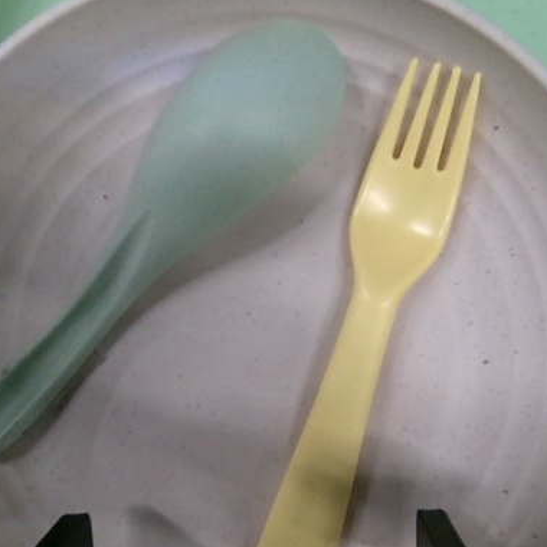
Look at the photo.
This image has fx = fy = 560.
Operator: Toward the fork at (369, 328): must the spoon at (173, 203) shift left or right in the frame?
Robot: Right
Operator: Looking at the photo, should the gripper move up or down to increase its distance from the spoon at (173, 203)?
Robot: Down
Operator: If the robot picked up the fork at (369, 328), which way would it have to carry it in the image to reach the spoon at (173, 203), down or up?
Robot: Up
